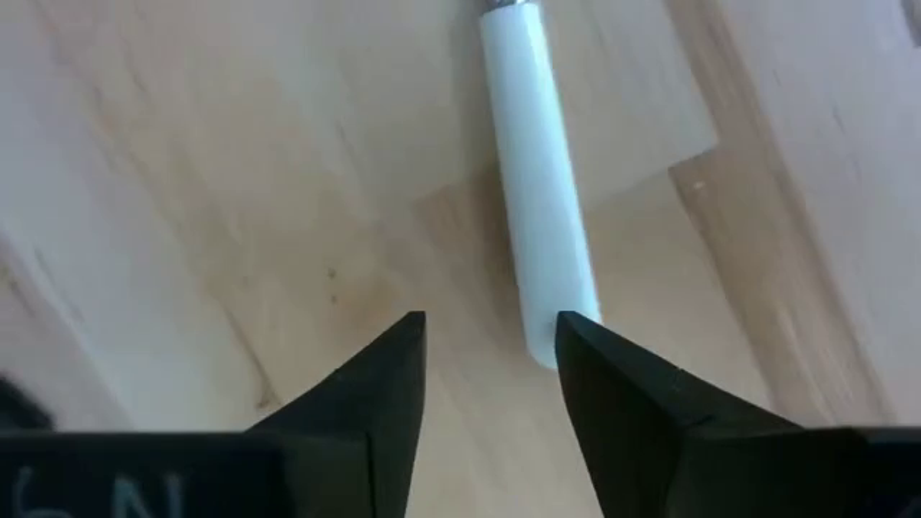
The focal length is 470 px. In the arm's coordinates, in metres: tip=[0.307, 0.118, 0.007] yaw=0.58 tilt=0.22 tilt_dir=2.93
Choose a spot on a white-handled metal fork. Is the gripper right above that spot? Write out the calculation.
White-handled metal fork: at (536, 187)
Spot straight below the gripper: (507, 319)
Error right in the image ~ 0.006 m
Error up in the image ~ 0.034 m
Image right, in the arm's axes = (cos(yaw), sin(yaw)) = (cos(0.58), sin(0.58)) = (0.836, 0.548)
Image up, in the arm's axes = (-sin(yaw), cos(yaw)) = (-0.548, 0.836)
Move = error right * image right + error up * image up = 0.006 * (0.836, 0.548) + 0.034 * (-0.548, 0.836) = (-0.014, 0.032) m
Target = tip + move = (0.307, 0.118) + (-0.014, 0.032) = (0.293, 0.150) m
Length of the move = sqrt((-0.014)**2 + 0.032**2) = 0.035 m
Lined up (within 0.02 m)? 0.035 >= 0.02, so no
